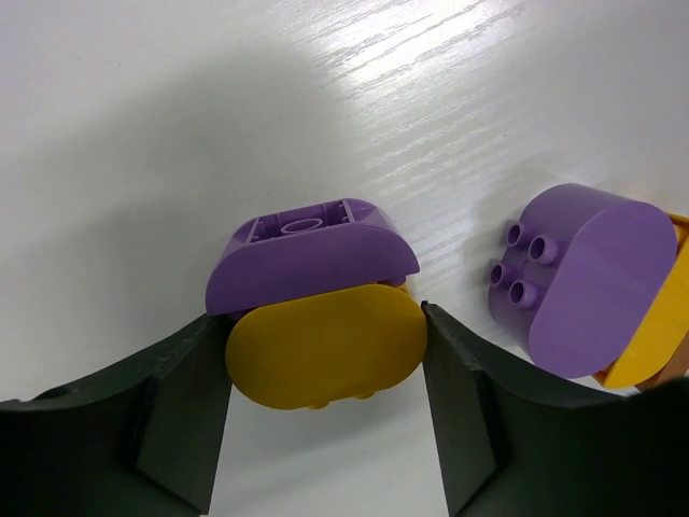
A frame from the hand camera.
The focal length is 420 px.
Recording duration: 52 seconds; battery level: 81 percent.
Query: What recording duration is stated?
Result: The stated recording duration is 52 seconds.
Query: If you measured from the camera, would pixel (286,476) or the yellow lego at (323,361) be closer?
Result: The yellow lego at (323,361).
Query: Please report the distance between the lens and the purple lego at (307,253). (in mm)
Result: About 116 mm.
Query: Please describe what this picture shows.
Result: The picture shows a dark two-fingered gripper holding purple and yellow toy bricks above a white surface, with further purple and yellow bricks to the right.
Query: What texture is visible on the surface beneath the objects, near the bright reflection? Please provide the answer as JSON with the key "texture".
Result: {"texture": "fine wood-grain-like streaks"}
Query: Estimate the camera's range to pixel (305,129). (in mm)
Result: About 136 mm.
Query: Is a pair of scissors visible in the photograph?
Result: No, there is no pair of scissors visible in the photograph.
